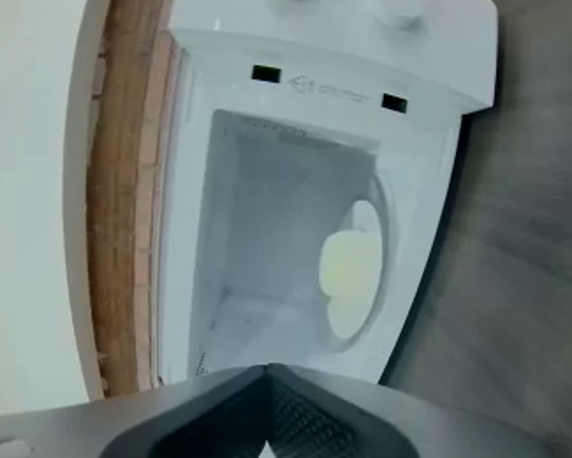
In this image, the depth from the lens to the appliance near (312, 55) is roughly 16.7 centimetres.
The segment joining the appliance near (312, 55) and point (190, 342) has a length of 26.7 centimetres.
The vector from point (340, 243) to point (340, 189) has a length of 17.6 centimetres.
